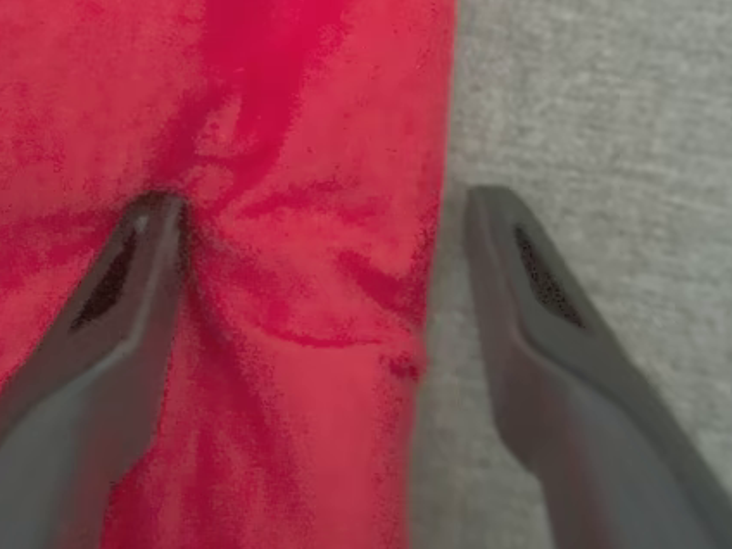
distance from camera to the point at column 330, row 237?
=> 101 millimeters
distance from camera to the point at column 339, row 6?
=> 103 millimeters
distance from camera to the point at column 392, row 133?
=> 101 millimeters
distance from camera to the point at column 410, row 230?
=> 102 millimeters
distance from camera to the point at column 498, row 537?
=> 100 millimeters
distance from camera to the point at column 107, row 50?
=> 103 millimeters
